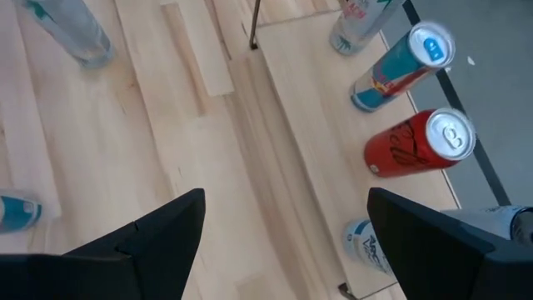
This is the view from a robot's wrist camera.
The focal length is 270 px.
The lateral shift required before the jaws line up with the red can @ (428, 142) is 15.2 cm right.
The end effector reaches the white can @ (363, 250) with its fingertips after moving 10.1 cm right, 15.4 cm down and 14.9 cm forward.
The white canned beverage @ (365, 15) is located 31.3 cm from the end effector's fingertips.
